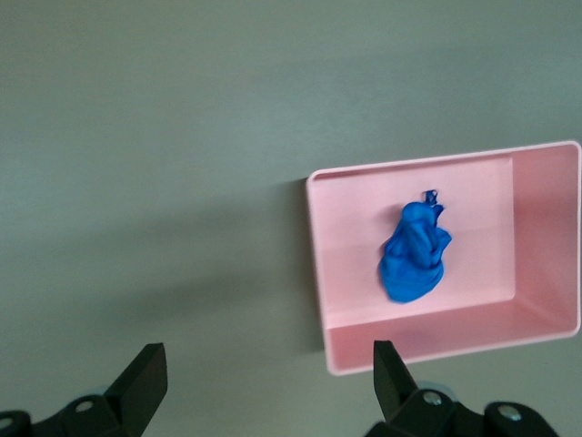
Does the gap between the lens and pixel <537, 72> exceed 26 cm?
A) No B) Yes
B
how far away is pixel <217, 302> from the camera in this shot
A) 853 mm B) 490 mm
B
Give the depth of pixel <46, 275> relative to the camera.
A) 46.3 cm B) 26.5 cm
A
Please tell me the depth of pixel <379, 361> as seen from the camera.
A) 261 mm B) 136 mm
B
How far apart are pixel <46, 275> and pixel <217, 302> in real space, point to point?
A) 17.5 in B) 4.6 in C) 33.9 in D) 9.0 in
D
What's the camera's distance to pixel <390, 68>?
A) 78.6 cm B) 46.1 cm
B
